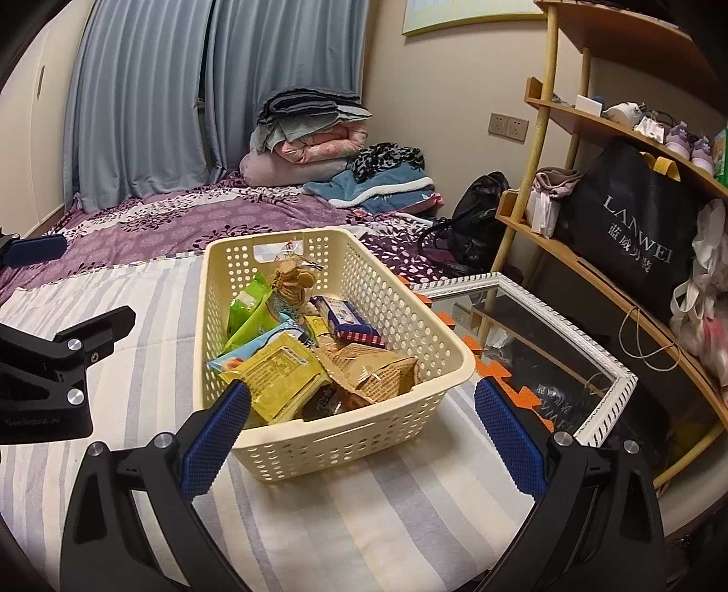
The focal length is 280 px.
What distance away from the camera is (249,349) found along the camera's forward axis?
0.204m

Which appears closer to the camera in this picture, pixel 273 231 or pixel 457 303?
pixel 457 303

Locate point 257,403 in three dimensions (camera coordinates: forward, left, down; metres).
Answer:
(0.153, 0.064, 0.062)

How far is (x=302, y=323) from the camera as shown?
0.304 meters

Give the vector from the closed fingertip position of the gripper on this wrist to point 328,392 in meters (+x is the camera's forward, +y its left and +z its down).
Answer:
(0.081, 0.028, 0.035)

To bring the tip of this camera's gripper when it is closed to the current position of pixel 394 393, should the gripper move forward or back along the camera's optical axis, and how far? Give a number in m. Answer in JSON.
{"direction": "forward", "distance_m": 0.058}

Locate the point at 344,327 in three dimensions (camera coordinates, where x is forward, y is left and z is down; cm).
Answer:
(28.2, 1.9, 2.7)

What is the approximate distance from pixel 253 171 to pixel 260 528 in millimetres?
1438

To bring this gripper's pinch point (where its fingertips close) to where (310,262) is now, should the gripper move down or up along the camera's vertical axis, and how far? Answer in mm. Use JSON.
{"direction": "up", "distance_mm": 90}

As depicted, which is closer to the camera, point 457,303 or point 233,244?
point 233,244

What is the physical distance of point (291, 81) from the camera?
1295 millimetres

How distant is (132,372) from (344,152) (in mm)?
1315

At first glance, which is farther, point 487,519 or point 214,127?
point 214,127

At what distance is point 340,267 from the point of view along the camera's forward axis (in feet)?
1.317

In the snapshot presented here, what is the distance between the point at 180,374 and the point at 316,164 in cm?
125.7

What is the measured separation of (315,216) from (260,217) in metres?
0.203

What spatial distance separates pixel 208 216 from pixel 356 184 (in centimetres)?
65.8

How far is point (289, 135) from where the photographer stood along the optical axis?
112.1 cm

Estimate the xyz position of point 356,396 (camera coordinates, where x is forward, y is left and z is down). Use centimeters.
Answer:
(18.5, 0.4, 6.6)

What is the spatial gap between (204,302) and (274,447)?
140mm

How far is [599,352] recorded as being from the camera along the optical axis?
36.6 centimetres

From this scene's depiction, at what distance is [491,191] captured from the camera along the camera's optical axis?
0.742 meters

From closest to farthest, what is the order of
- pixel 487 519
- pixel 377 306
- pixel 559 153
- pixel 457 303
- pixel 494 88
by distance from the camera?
pixel 487 519 → pixel 377 306 → pixel 457 303 → pixel 559 153 → pixel 494 88

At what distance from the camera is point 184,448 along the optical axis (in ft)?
0.197

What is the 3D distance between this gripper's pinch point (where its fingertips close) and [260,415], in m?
0.070

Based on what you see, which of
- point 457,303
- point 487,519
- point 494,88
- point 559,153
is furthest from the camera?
point 494,88

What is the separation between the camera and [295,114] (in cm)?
105.6
